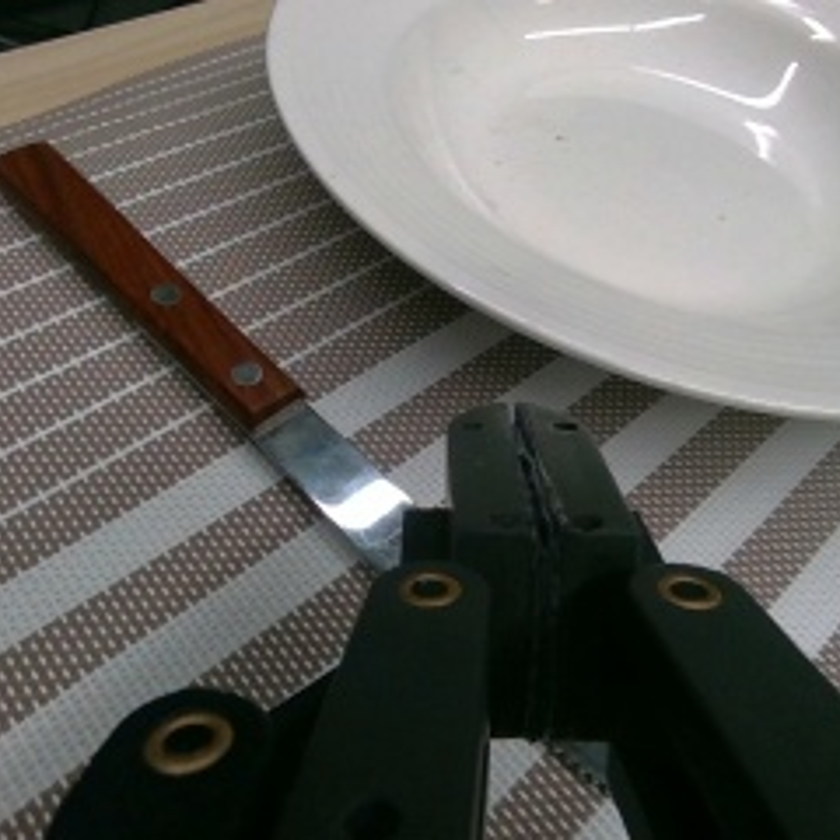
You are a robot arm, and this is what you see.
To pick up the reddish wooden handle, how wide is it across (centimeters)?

About 1.3 centimeters

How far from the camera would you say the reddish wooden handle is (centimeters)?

About 17.7 centimeters

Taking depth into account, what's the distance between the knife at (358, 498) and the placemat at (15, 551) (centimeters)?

About 6.0 centimeters

